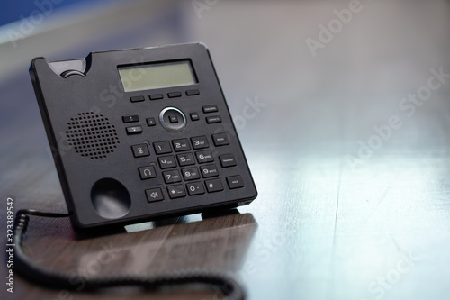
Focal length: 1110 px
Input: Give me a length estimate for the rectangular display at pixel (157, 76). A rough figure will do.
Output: Somewhere around 74 mm.
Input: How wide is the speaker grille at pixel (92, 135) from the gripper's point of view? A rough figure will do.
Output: Around 50 mm, I'd say.
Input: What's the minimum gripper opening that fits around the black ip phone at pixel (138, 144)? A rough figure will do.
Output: Something like 226 mm.
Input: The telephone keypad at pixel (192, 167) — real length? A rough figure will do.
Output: Maybe 95 mm.
